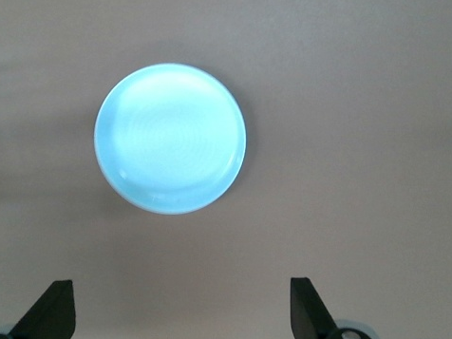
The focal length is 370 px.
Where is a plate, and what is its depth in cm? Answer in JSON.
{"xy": [171, 131], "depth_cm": 45.8}
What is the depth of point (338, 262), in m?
0.493
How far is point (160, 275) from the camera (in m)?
0.504
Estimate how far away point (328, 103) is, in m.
0.447
